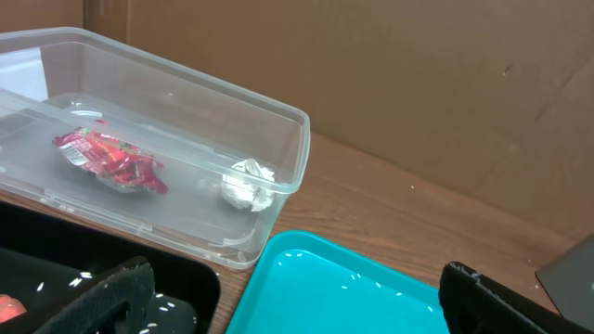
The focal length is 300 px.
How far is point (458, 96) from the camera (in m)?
0.551
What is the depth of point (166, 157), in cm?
23.5
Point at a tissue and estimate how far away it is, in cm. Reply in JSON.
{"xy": [249, 182], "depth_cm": 23.8}
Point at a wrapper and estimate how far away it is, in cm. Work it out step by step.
Position in the image: (112, 160)
Endpoints: (65, 135), (167, 190)
Size in the image = √((167 - 65)² + (190 - 135)²) = 116 px
True size ≈ 9.2 cm
Distance = focal length · true size / size in the image = 300 · 9.2 / 116 = 23.8 cm
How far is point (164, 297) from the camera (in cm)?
24.2
